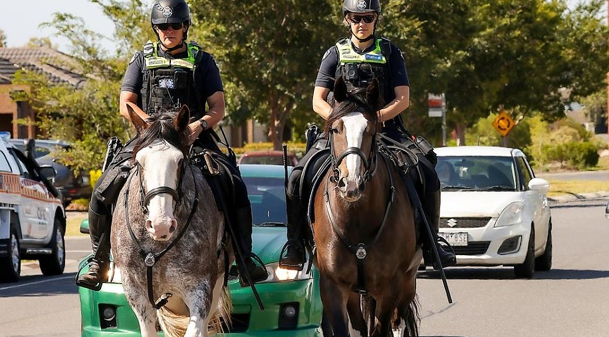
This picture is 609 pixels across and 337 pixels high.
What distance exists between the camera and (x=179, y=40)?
28.8 feet

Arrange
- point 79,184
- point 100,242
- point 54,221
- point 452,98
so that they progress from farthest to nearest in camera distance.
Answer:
point 452,98 → point 79,184 → point 54,221 → point 100,242

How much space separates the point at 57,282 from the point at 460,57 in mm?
22653

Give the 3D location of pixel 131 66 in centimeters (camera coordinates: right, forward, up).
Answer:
(-131, 888, 77)

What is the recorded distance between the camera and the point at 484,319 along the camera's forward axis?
12095 mm

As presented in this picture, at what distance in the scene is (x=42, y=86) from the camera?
3117 cm

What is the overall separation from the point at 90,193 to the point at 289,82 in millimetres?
6425

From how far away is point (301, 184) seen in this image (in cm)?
898

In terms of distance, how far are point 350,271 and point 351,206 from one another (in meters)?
0.48

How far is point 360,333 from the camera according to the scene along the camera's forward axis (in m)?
8.98

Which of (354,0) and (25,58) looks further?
(25,58)

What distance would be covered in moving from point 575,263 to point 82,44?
16.7 metres

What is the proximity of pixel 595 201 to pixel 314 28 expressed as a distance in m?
10.5

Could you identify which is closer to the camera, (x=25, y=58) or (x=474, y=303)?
(x=474, y=303)

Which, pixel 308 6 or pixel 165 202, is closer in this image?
pixel 165 202

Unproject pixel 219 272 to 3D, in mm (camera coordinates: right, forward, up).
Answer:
(-611, 8484, -749)

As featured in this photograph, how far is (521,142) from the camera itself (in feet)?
215

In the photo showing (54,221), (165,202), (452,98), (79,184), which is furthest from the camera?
(452,98)

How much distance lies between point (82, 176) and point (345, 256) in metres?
25.0

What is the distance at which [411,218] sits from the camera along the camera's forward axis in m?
8.78

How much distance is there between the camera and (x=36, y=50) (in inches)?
2606

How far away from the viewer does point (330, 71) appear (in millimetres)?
9156

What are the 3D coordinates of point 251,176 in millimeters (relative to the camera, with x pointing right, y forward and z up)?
(-502, 11180, -79)
